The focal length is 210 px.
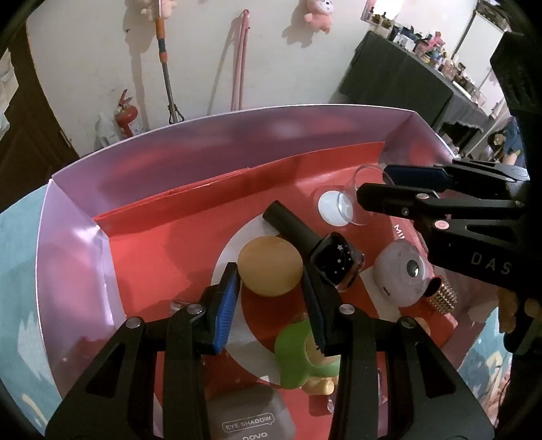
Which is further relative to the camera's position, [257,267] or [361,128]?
[361,128]

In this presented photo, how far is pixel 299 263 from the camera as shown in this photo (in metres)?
0.118

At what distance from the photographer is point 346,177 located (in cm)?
17.9

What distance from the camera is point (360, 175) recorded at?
18.3 cm

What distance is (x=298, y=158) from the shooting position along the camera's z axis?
15.0 cm

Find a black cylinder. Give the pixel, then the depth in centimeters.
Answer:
(288,223), 13.9 centimeters

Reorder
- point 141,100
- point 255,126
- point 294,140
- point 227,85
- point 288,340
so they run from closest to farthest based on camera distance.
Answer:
point 288,340
point 255,126
point 294,140
point 141,100
point 227,85

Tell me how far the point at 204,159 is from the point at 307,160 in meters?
0.077

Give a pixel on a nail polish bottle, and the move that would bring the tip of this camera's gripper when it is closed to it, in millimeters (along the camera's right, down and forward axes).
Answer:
[336, 262], offset (44, -5, -4)

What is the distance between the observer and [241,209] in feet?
0.501

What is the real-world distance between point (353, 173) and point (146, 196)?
6.88 inches

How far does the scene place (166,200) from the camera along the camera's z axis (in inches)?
4.86

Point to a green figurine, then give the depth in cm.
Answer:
(298,352), 8.7 cm

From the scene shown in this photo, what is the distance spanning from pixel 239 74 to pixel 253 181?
3.423 ft

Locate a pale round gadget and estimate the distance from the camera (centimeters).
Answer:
(404, 274), 12.3 centimeters

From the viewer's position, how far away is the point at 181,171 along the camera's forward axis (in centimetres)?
12.4

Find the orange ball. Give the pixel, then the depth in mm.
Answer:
(270, 266), 115 mm

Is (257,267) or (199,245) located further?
(199,245)

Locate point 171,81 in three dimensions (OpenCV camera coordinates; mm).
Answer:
(-494, -683, 815)

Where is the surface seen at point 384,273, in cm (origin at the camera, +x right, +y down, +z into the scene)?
(8.2, 4.1, 13.0)

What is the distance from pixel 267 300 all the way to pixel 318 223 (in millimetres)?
70

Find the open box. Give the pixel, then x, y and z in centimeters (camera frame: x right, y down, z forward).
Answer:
[162,158], at (-6.3, -3.4, 10.9)

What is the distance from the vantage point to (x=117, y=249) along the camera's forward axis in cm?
12.2
